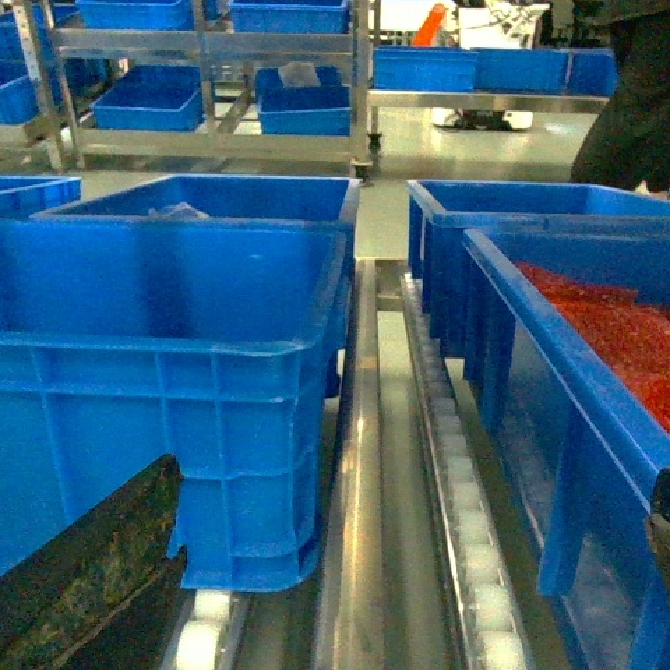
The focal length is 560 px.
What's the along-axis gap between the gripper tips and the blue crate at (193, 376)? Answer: About 15.8 cm, forward only.
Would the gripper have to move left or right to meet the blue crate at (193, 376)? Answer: Left, that's it.
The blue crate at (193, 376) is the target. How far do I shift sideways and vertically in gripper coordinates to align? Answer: Shift 9.0 cm to the left and 8.3 cm down.
